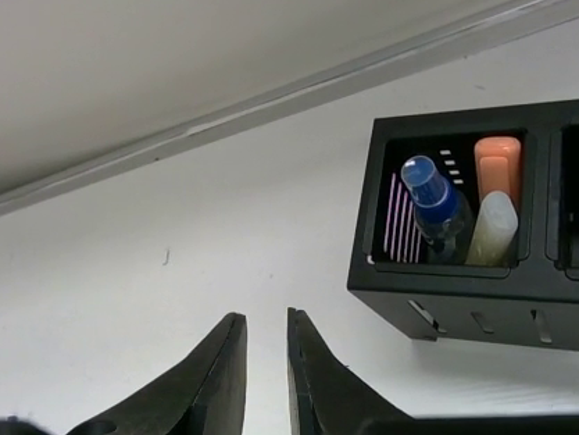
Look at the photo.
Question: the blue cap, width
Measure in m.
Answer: 0.019 m

